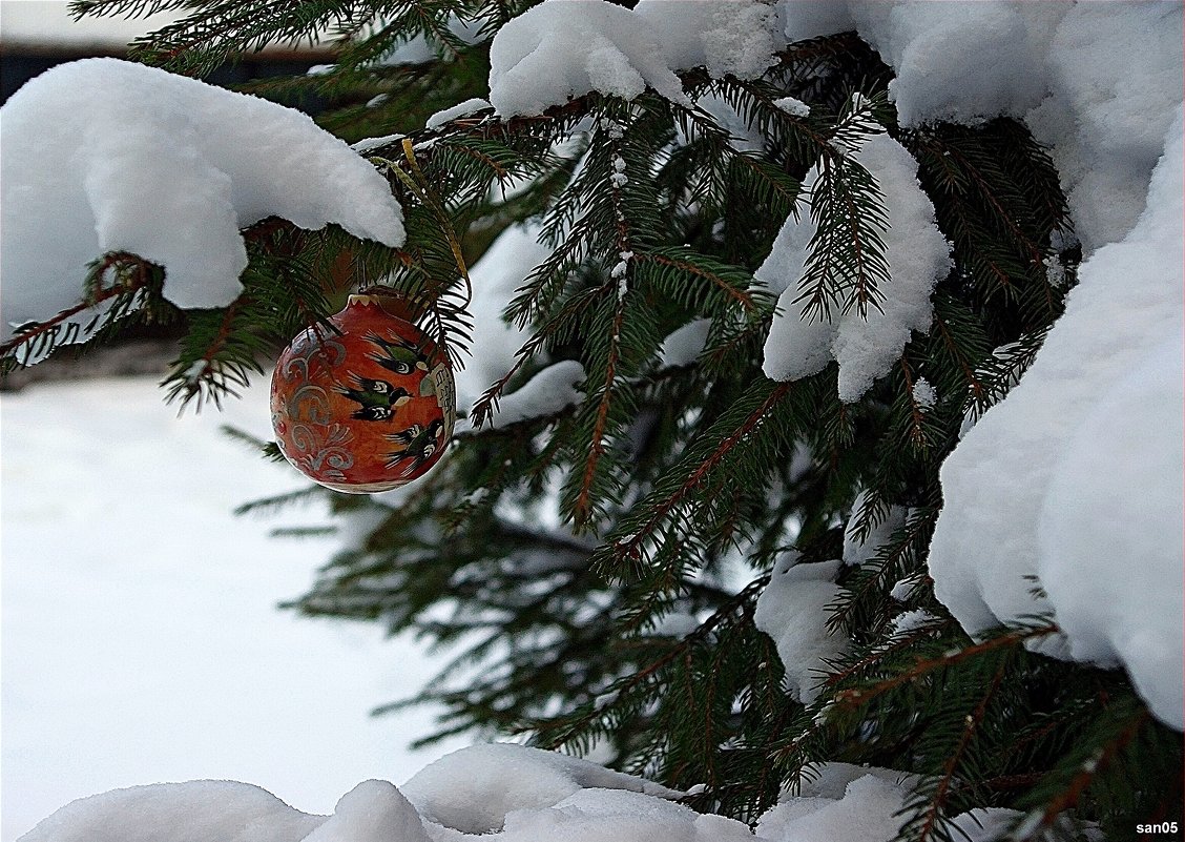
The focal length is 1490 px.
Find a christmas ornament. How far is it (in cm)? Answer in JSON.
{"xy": [364, 397], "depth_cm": 59.0}
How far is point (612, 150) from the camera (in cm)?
61.5
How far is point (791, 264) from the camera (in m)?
0.651
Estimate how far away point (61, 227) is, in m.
0.480
